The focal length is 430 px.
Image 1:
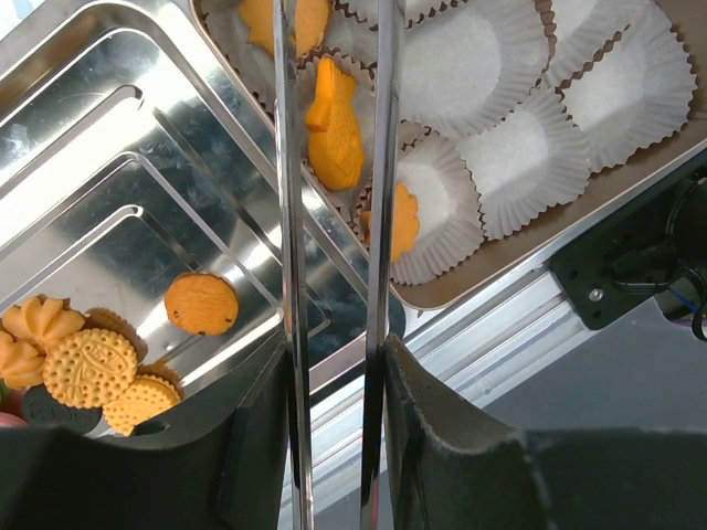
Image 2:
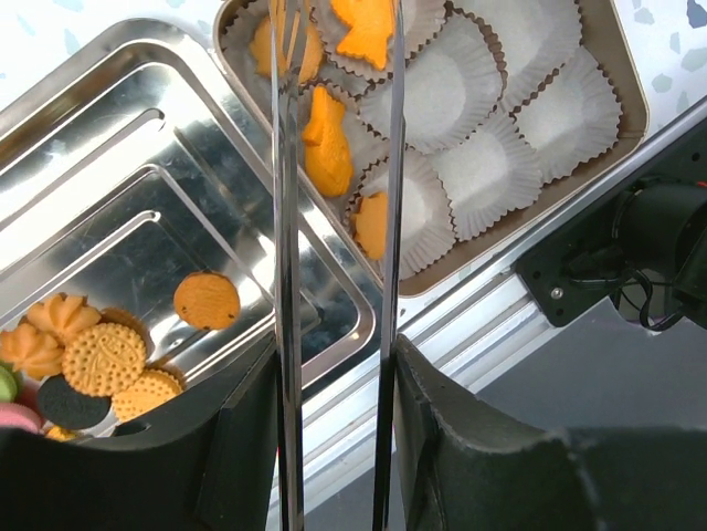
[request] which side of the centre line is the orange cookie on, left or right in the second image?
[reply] left
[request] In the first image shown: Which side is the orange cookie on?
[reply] left
